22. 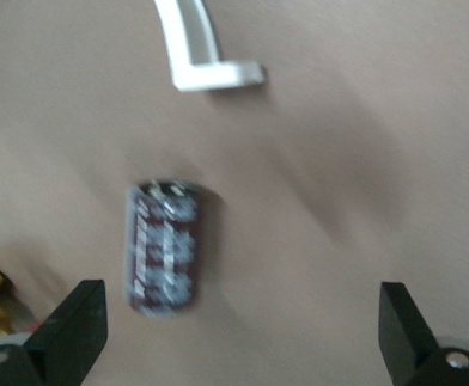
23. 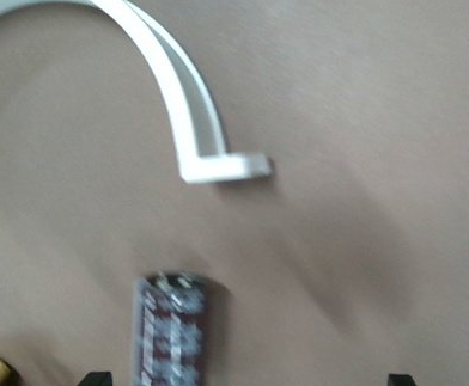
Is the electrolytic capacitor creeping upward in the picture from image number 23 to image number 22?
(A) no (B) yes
(B) yes

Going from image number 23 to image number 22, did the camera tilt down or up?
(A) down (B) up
(A) down

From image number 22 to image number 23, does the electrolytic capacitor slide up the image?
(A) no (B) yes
(A) no

